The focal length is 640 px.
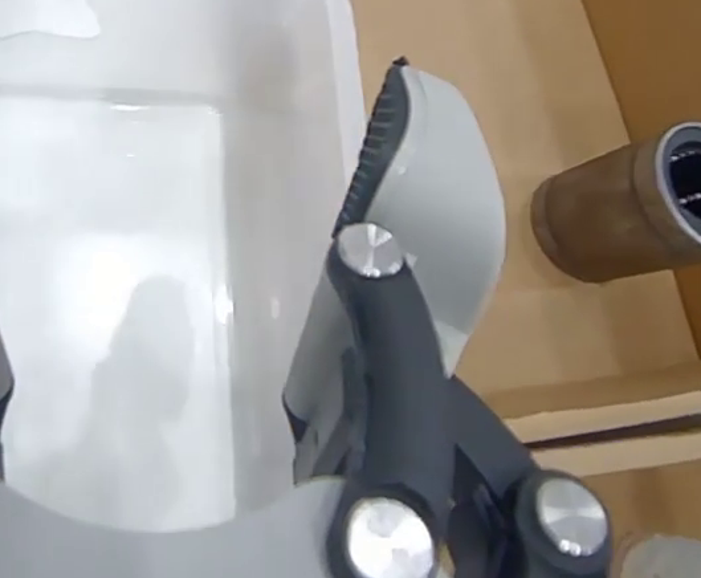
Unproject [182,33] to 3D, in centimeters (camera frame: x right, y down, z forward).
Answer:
(-5.8, -8.8, 20.8)

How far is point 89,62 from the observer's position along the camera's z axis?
8.56 inches

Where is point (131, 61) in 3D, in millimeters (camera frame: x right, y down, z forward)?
(-83, -83, 223)

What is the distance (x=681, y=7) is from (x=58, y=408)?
330mm

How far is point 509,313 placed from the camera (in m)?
0.307

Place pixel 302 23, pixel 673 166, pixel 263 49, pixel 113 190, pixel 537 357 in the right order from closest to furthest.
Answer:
1. pixel 302 23
2. pixel 263 49
3. pixel 113 190
4. pixel 673 166
5. pixel 537 357

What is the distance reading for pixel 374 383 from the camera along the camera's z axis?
0.081 meters

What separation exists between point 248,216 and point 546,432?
4.77 inches

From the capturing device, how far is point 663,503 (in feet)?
1.068

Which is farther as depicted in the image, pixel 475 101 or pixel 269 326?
pixel 475 101

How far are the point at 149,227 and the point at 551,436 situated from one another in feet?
0.507

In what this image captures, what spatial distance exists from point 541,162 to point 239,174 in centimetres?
15.3

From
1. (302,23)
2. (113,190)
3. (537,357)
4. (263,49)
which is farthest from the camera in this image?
(537,357)

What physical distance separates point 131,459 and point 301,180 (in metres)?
0.119

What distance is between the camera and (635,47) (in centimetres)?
34.0

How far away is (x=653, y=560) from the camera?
0.298m

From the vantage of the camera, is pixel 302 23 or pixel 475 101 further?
pixel 475 101

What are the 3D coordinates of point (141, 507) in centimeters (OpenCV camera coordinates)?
(-7.5, 7.8, 23.8)

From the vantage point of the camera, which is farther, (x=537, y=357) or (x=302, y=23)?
(x=537, y=357)

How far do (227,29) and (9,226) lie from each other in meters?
0.113

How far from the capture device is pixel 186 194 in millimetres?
255

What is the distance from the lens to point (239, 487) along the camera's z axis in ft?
0.825

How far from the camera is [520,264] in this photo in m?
0.314
